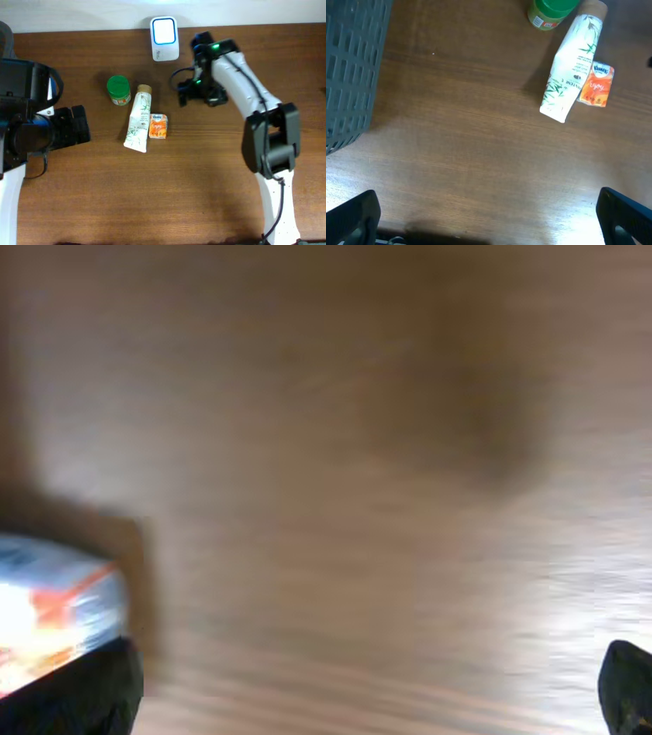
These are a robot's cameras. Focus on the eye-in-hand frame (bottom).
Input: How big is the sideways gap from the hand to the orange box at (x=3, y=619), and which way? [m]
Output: 0.106 m to the left
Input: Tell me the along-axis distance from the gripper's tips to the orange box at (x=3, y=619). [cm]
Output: 3.4 cm
